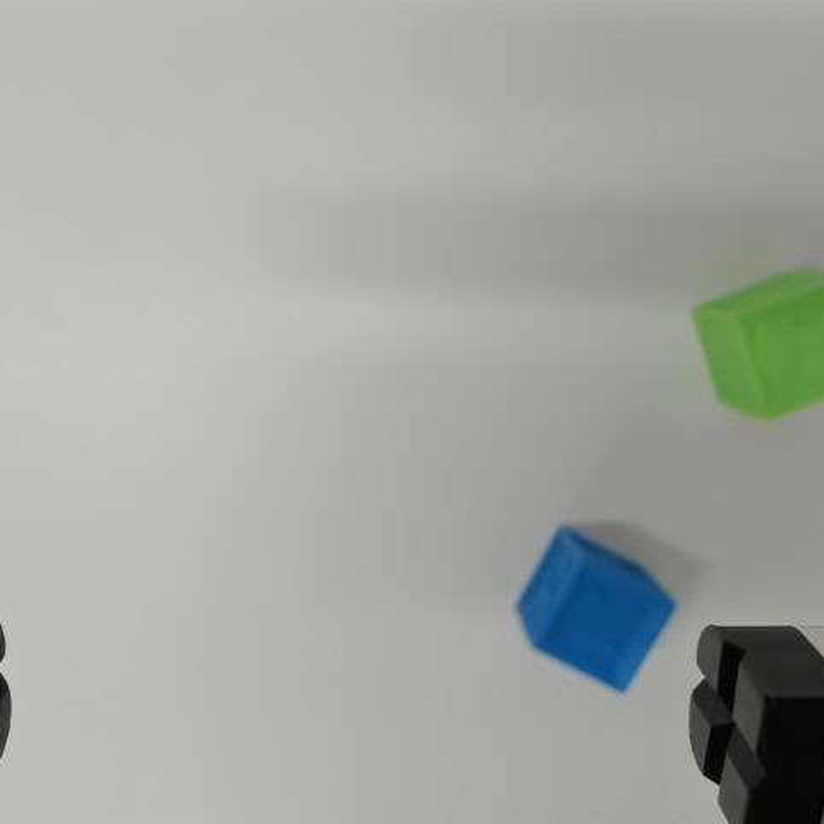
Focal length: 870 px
- Check whether the width of the blue cube @ (594, 605) is under 10cm. (yes/no)
- Yes.
- Find the real distance, not the image one, between the plain white tabletop @ (236, 342) and the green cube @ (783, 342). [centimetres]
- 27.2cm.
- Give me the range from the camera to the plain white tabletop @ (236, 342). [centimetres]
- 46.5cm.
